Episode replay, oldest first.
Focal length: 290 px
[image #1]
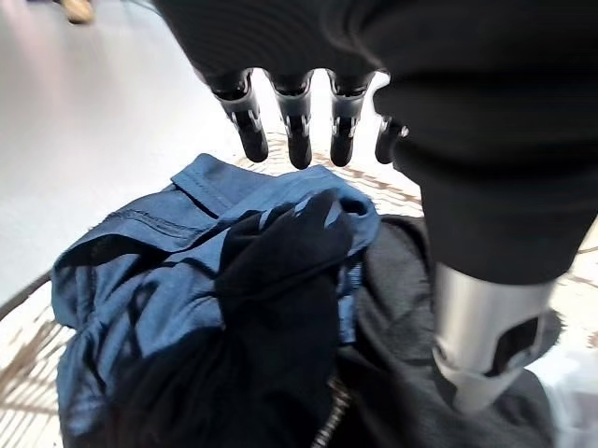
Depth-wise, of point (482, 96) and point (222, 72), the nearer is point (482, 96).
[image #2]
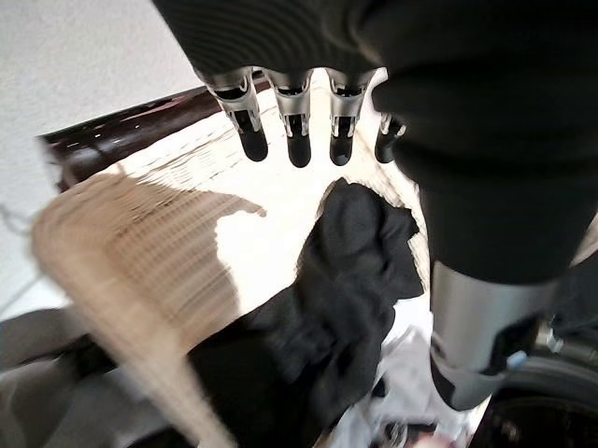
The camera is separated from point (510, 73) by 1.7in.
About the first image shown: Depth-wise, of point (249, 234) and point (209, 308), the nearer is point (209, 308).
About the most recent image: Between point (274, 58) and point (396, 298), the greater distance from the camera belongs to point (396, 298).
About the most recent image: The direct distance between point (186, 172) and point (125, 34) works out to 25.3in.
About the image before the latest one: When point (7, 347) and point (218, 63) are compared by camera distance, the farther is point (7, 347).
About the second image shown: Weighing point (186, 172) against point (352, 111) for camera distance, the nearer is point (352, 111).
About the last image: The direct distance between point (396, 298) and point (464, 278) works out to 11.0in.
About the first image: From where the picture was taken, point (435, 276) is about 2.9in away.
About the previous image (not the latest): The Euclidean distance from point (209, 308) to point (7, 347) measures 4.3in.
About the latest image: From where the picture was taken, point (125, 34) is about 26.2in away.
